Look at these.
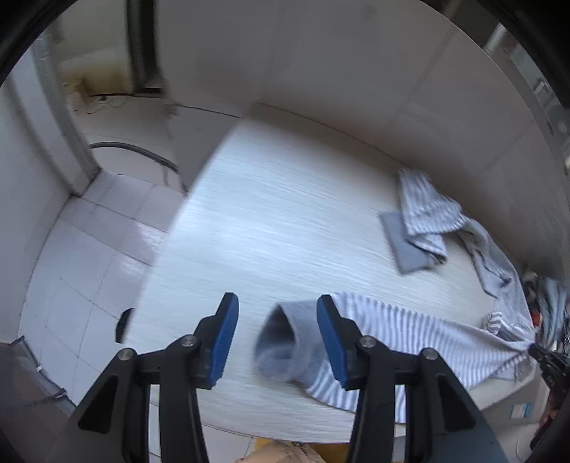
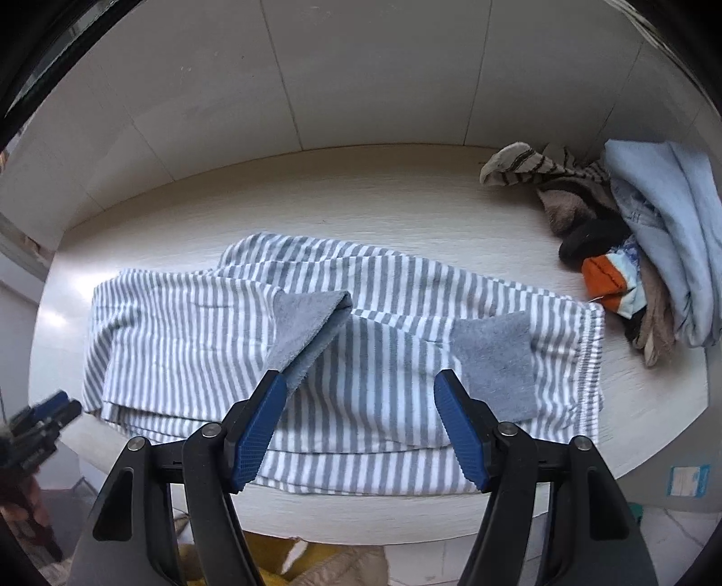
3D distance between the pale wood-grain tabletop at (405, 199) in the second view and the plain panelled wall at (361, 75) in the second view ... 13.6 cm
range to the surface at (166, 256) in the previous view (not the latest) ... 20.8 cm
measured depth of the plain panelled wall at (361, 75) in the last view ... 20.1 cm
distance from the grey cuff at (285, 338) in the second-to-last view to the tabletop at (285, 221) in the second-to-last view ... 13.1 cm
